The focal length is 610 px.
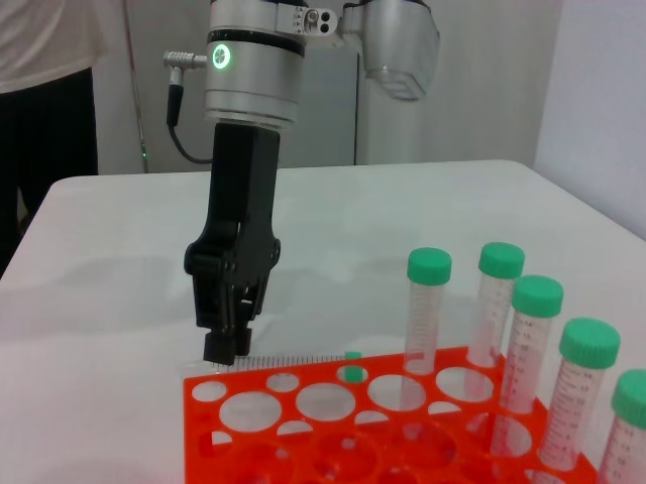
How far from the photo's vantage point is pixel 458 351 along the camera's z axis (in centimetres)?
35.1

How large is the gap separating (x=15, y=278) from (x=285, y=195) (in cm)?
30.7

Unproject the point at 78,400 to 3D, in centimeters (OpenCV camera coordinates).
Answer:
(-15.8, 9.9, 38.7)

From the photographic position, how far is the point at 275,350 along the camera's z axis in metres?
0.445

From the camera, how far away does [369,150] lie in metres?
1.839

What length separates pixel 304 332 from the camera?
1.536 ft

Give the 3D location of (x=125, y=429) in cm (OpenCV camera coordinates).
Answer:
(-12.2, 11.1, 36.7)

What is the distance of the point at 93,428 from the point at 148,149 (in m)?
1.683

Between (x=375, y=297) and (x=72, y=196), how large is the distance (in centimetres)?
37.3

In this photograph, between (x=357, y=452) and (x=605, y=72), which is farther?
(x=605, y=72)

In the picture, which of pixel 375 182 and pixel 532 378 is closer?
pixel 532 378

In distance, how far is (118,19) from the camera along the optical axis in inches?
68.09

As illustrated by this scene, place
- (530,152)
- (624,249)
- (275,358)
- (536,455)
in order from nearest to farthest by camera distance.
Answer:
1. (536,455)
2. (275,358)
3. (624,249)
4. (530,152)

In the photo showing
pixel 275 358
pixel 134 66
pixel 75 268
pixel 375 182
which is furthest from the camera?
pixel 134 66

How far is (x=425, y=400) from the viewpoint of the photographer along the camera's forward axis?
31.6 cm

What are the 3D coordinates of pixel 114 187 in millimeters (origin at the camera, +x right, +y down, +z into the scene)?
(-249, -66, 711)

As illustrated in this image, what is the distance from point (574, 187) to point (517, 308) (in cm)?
56.8

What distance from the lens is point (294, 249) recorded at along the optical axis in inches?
23.49

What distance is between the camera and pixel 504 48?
3.469 ft

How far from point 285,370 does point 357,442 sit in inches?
2.36

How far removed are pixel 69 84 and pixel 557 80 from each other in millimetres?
865

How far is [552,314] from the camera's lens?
278 millimetres

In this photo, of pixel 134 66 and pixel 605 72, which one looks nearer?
pixel 605 72
